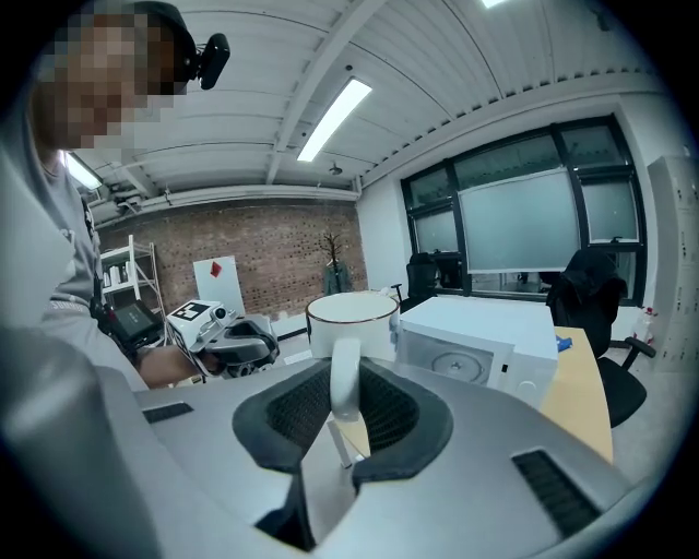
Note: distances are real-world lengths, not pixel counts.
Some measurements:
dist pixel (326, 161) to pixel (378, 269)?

2.37 m

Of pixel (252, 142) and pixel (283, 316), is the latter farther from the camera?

Yes

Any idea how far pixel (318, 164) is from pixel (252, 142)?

1.18 m

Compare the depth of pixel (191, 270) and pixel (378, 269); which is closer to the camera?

Pixel (191, 270)

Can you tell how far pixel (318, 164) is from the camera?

2.52 m

